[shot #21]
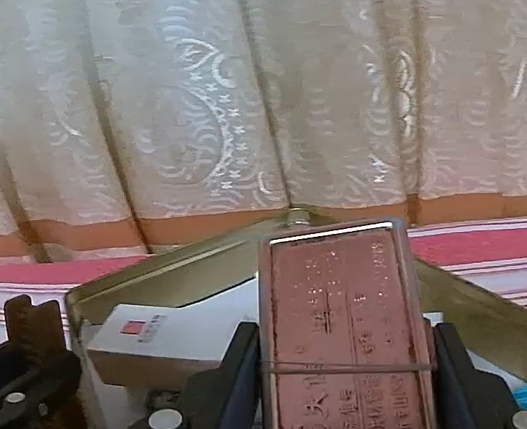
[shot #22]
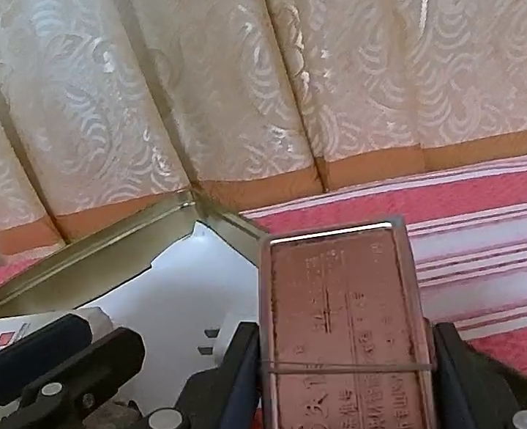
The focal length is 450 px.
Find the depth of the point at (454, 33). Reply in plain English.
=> The distance between the lens and the point at (454, 33) is 12.0 inches.
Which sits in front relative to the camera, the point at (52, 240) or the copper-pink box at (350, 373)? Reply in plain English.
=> Of the point at (52, 240) and the copper-pink box at (350, 373), the shallower in depth is the copper-pink box at (350, 373).
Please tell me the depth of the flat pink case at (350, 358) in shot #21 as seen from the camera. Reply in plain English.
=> Relative to the camera, the flat pink case at (350, 358) in shot #21 sits at a depth of 4.1 inches.
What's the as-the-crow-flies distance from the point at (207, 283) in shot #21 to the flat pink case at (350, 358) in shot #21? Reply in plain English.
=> Between the point at (207, 283) in shot #21 and the flat pink case at (350, 358) in shot #21, the distance is 9.7 inches.
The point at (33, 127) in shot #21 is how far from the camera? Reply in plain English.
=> By my estimate, the point at (33, 127) in shot #21 is 16.2 inches from the camera.
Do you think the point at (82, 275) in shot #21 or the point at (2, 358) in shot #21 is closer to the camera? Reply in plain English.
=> Looking at the point at (82, 275) in shot #21 and the point at (2, 358) in shot #21, what sits nearer the lens is the point at (2, 358) in shot #21.
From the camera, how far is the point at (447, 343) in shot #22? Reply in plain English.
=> Along the camera's viewing axis, the point at (447, 343) in shot #22 is 3.9 inches out.
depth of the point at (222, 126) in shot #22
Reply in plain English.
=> The scene depth at the point at (222, 126) in shot #22 is 14.6 inches.
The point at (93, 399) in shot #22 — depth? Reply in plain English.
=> The point at (93, 399) in shot #22 appears at a camera distance of 5.1 inches.
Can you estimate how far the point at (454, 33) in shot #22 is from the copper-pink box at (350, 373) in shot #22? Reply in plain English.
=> In the real scene, the copper-pink box at (350, 373) in shot #22 and the point at (454, 33) in shot #22 are separated by 11.8 inches, point to point.
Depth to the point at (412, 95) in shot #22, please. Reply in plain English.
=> The point at (412, 95) in shot #22 appears at a camera distance of 13.3 inches.
